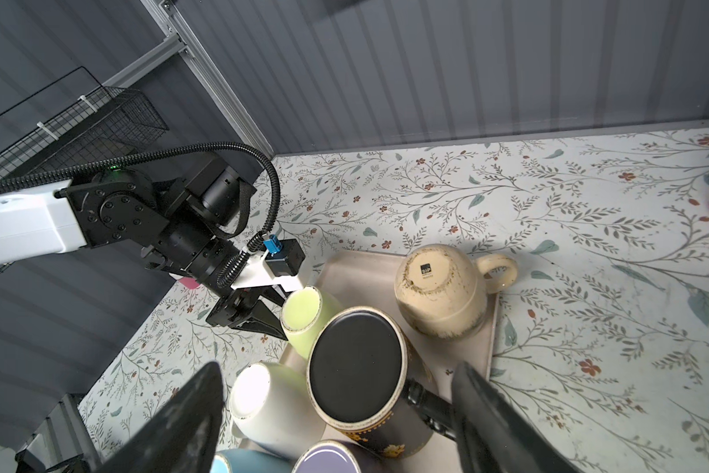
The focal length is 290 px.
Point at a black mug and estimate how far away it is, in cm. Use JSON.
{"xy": [373, 397], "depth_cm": 23.8}
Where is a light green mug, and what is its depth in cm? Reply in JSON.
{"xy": [310, 308], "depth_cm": 34.2}
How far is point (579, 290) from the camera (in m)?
0.322
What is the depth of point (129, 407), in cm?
51.5
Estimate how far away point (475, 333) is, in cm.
32.9
